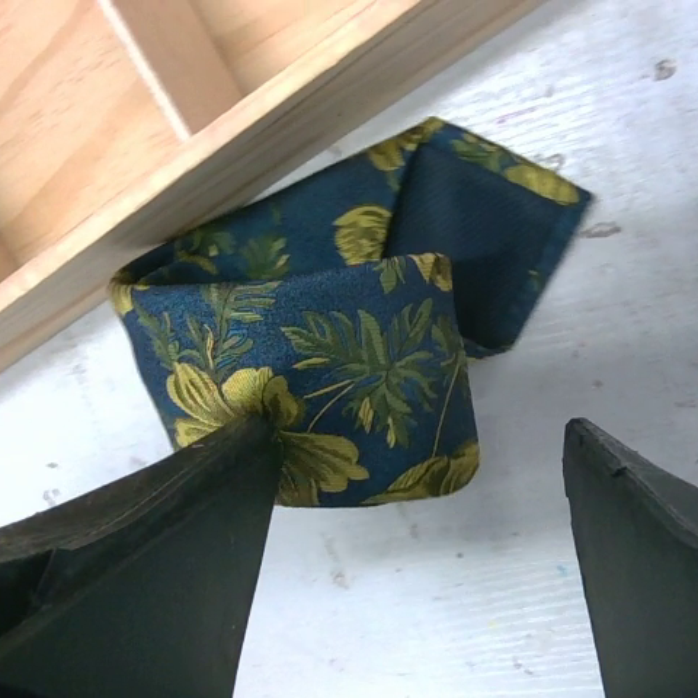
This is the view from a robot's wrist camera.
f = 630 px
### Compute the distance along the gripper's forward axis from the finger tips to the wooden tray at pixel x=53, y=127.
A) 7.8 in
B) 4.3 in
B)

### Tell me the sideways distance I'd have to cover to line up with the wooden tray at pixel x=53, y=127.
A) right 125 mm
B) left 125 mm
B)

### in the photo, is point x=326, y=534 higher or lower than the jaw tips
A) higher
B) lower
B)

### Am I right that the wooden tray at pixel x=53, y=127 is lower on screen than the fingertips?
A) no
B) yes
A)

